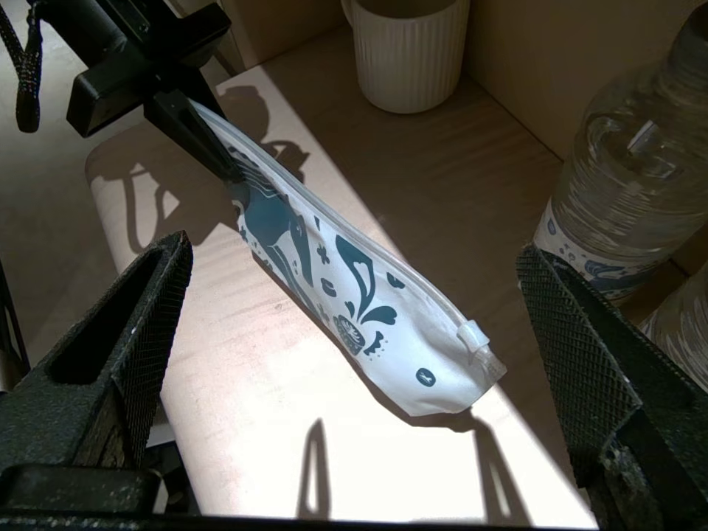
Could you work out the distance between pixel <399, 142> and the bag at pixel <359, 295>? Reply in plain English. Pixel <399, 142> and the bag at pixel <359, 295> are 22.4 centimetres apart.
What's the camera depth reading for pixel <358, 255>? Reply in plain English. Along the camera's viewing axis, pixel <358, 255> is 22.9 centimetres out.
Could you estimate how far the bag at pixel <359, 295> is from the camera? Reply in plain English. The bag at pixel <359, 295> lies at roughly 23.8 centimetres from the camera.
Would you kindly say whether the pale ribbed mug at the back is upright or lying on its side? The mug is standing upright.
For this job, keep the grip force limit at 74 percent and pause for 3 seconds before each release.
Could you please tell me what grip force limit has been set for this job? 74 percent
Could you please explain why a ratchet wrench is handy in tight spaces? It can keep turning a fastener with short back-and-forth swings, without being lifted off and repositioned each time.
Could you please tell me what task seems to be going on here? Handling a patterned zip bag
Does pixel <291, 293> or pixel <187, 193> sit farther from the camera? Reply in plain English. As for pixel <291, 293> and pixel <187, 193>, the farther away is pixel <187, 193>.
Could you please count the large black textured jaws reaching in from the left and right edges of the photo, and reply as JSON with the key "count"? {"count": 2}
